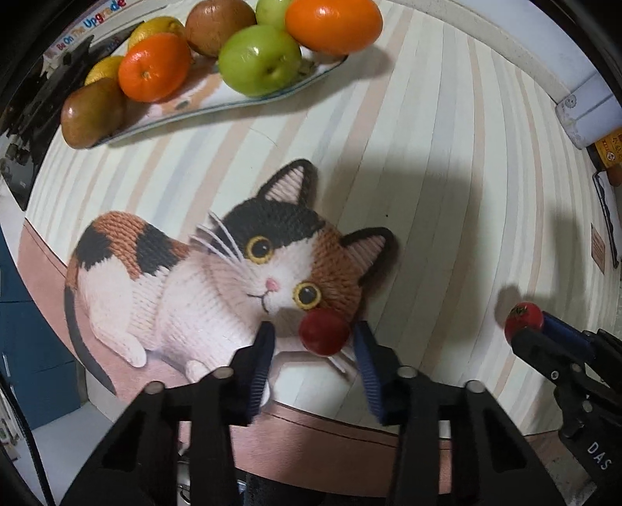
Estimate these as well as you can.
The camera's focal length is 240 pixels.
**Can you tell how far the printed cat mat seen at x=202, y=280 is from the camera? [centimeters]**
~14.0 centimetres.

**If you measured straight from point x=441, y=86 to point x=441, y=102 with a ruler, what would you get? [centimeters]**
~2.5 centimetres.

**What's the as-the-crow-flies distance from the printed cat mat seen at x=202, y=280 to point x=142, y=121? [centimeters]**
~15.4 centimetres.

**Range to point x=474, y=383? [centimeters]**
~6.4 centimetres.

